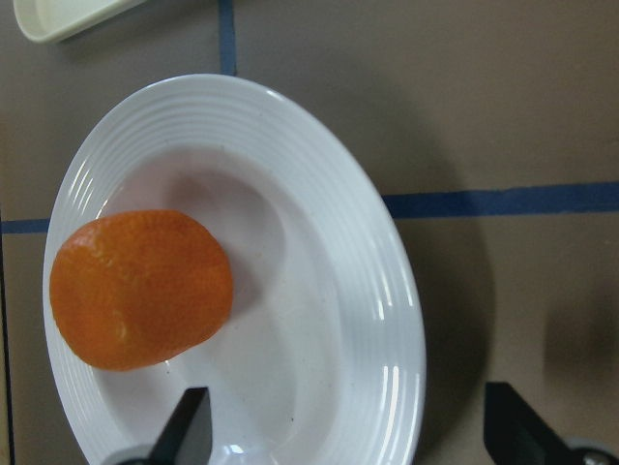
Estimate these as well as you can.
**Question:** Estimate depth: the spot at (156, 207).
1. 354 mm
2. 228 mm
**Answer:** 2. 228 mm

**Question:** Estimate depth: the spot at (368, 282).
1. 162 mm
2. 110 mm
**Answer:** 1. 162 mm

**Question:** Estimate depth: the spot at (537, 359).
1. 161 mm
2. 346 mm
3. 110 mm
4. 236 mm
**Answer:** 1. 161 mm

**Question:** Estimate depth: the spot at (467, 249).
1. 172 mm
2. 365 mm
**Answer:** 1. 172 mm

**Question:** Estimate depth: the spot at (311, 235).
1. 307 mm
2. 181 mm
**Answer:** 2. 181 mm

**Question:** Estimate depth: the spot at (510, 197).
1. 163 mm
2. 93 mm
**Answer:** 1. 163 mm

